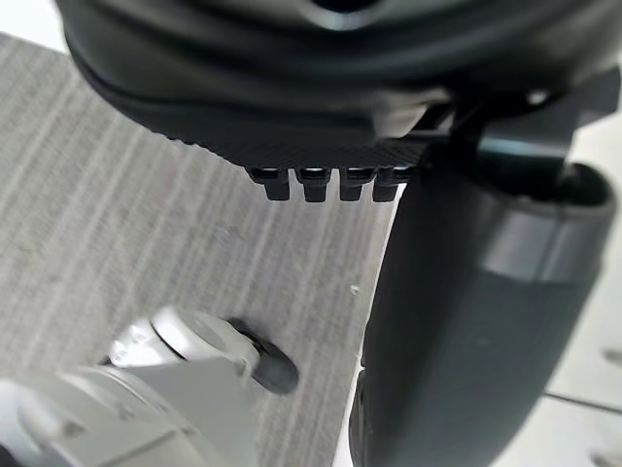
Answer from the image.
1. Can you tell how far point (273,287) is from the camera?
about 23.5 inches
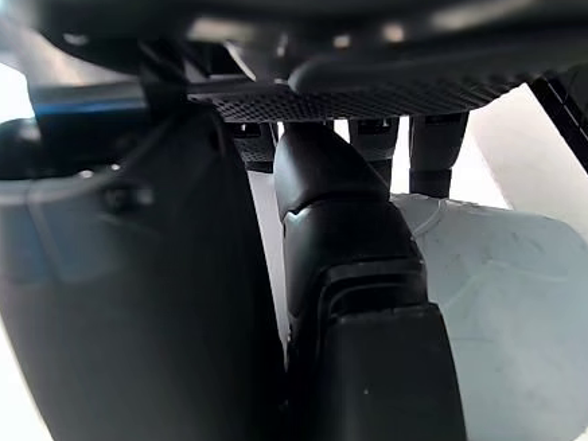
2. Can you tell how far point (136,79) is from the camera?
about 2.1 inches
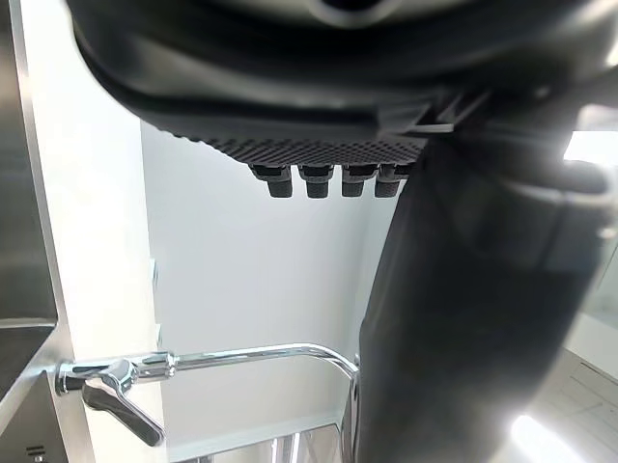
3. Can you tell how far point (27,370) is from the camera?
about 12.1 inches
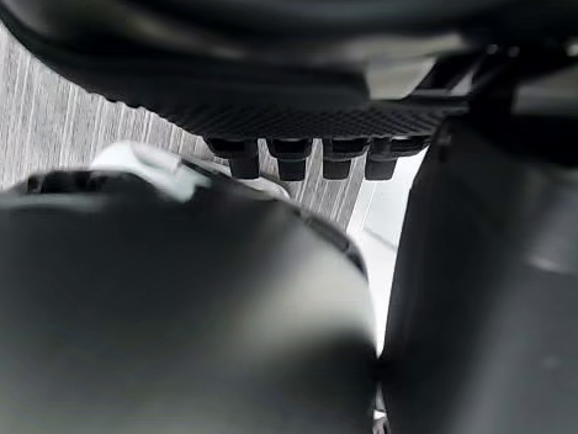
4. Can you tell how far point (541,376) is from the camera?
about 1.8 inches
